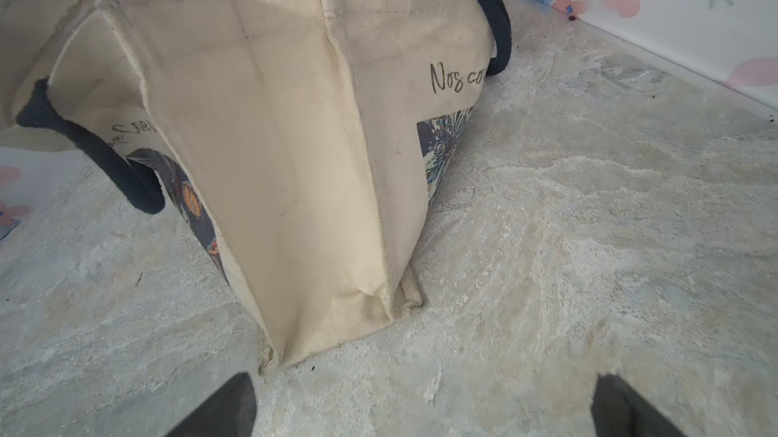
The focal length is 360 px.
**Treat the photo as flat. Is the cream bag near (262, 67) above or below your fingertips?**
In the photo, the cream bag near (262, 67) is above the fingertips.

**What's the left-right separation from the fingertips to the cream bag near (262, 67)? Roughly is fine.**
4 in to the left to line up with the cream bag near (262, 67).

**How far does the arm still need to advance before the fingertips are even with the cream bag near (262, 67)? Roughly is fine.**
Looks like 6 in.

